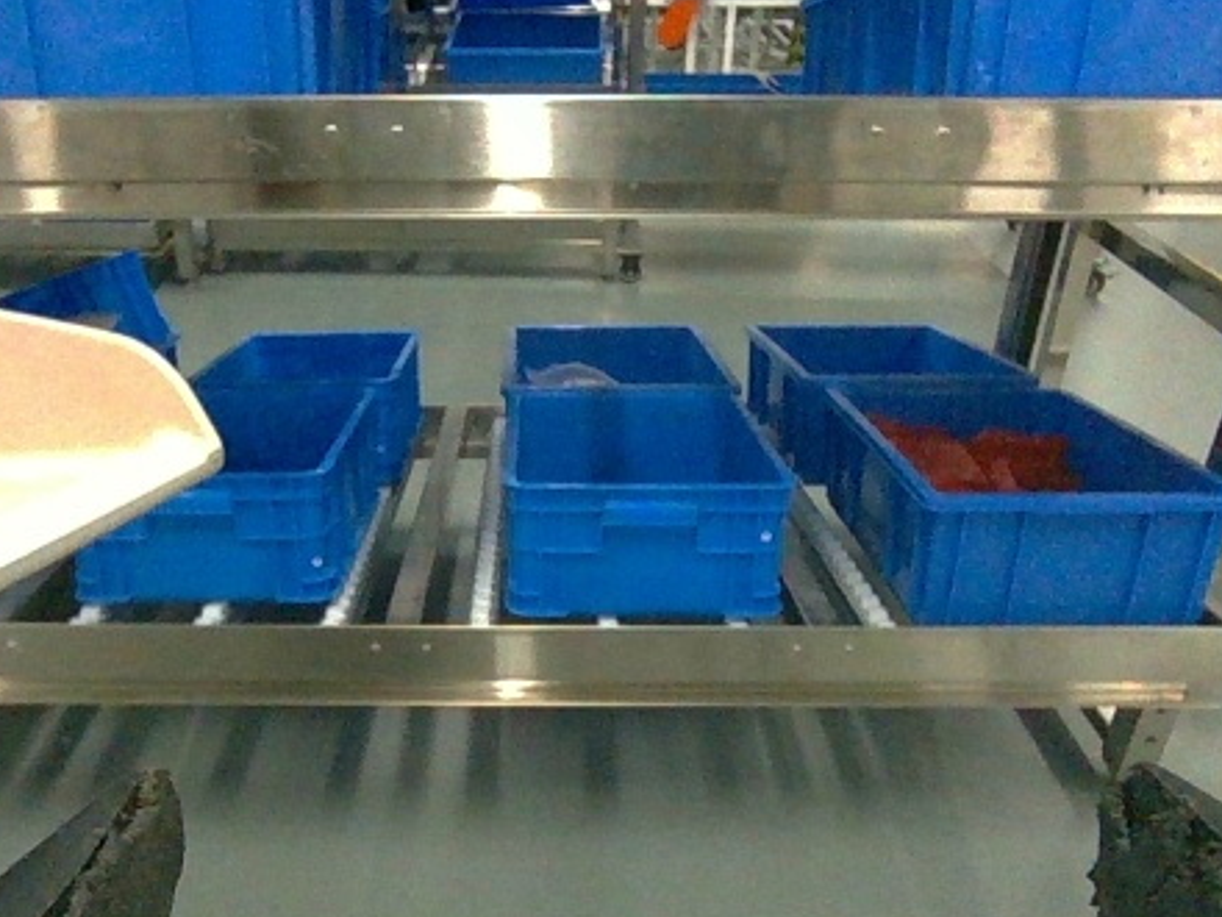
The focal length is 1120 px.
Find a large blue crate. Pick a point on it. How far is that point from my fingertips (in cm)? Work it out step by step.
Where the fingertips would meet: pixel (609, 818), depth ≈ 10.1 cm
Large blue crate: pixel (667, 540), depth ≈ 124.3 cm
Forward = object depth − fingertip depth = 124.3 − 10.1 = 114.2 cm
Right of the fingertips ≈ 16.6 cm
Down from the fingertips ≈ -5.3 cm
Total distance = √(forward² + right² + down²) = √(114.2² + 16.6² + (-5.3)²) = 115.5 cm
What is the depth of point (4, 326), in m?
0.294
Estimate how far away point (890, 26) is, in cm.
116.1
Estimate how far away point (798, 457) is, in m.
1.717
